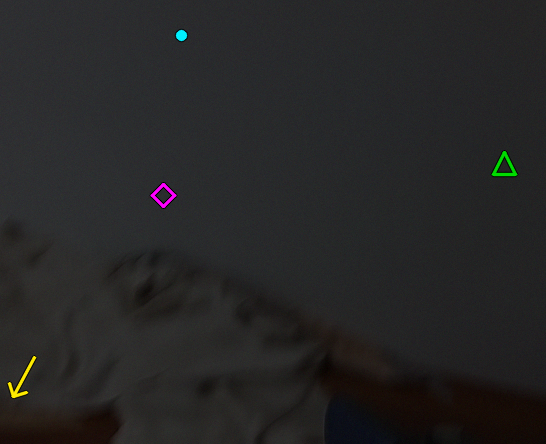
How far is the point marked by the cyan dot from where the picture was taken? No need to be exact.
0.70 m.
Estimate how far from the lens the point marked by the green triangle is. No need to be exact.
0.64 m.
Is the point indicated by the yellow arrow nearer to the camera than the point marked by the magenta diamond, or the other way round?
The point indicated by the yellow arrow.
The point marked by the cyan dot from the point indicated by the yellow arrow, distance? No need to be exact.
0.51 m.
